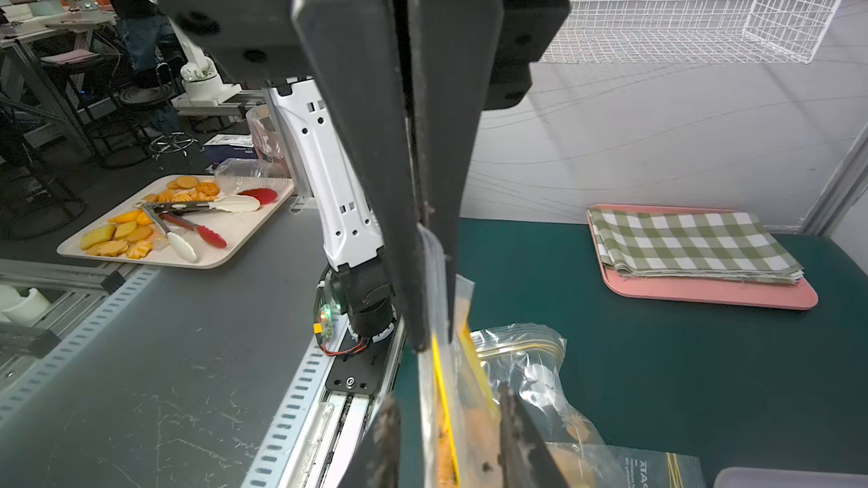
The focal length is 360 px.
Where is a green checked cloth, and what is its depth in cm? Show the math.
Position in the image: (688, 245)
Edges: (596, 240), (784, 248)
Apparent size = sqrt((784 - 596)**2 + (248 - 240)**2) = 188 px
True size ~ 32.2 cm
Distance from the camera = focal length * true size / apparent size = 360 * 32.2 / 188 = 61.7 cm
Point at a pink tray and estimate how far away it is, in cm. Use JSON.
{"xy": [684, 289], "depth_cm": 57.0}
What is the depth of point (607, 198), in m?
0.717
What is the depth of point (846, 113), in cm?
58.2
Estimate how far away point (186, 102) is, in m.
1.159
